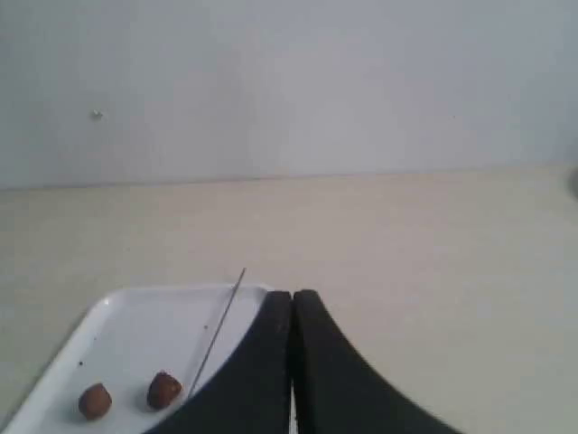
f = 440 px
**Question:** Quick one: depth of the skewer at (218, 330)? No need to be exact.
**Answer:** about 41 cm

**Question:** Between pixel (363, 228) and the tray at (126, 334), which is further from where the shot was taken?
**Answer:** pixel (363, 228)

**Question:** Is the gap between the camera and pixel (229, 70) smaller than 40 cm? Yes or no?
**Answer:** no

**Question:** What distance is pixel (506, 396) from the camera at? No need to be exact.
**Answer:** about 32 cm

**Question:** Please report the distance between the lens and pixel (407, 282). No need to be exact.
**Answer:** about 44 cm

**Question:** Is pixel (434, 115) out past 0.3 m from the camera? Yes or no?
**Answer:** yes

